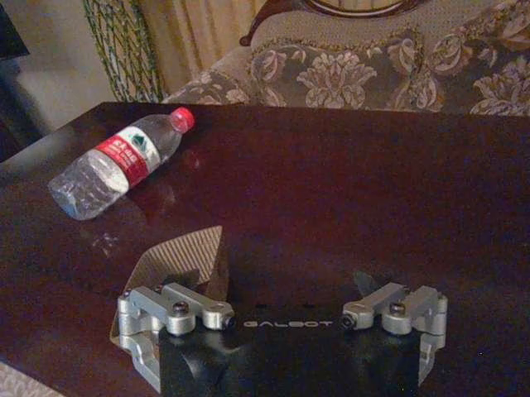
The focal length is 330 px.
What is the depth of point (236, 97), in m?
1.33
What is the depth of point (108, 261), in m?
0.32
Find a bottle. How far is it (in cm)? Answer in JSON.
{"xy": [111, 169], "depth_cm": 36.9}
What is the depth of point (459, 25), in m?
1.16
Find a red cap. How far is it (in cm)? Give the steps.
Location: (180, 113)
Opposite edges: (174, 110), (190, 127)
Span in pixels = sqrt((190 - 174)^2 + (127 - 110)^2) = 23 px
Actual span ≈ 3.4 cm
Distance from the camera = focal length * actual span / span in pixels = 330 * 3.4 / 23 = 48.8 cm
